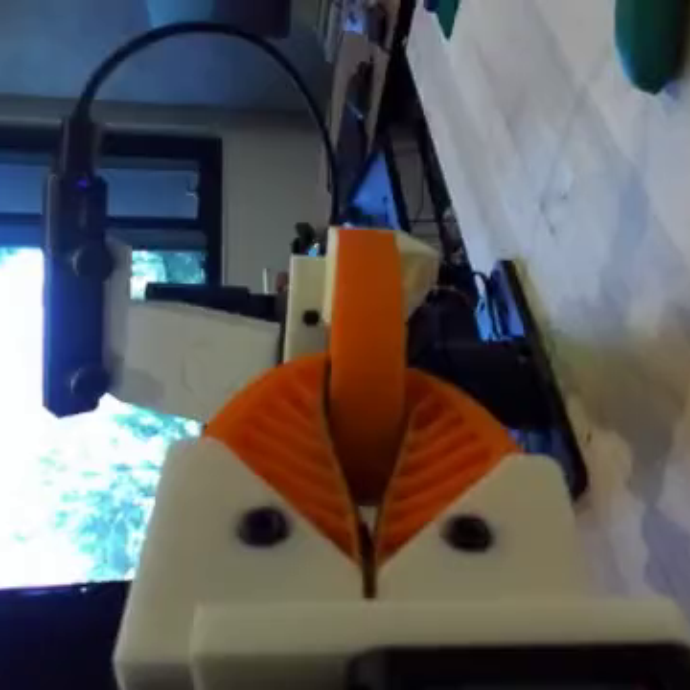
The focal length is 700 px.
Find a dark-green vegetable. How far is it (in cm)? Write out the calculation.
Pixel: (654, 39)
Endpoints: (616, 46), (687, 46)
Span in pixels = 687 - 616 = 71 px
Actual span: about 3.3 cm
Depth = focal length * actual span / span in pixels = 700 * 3.3 / 71 = 32.5 cm
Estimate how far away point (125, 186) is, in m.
3.212
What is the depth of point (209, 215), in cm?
318.5
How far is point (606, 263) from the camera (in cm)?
41.6
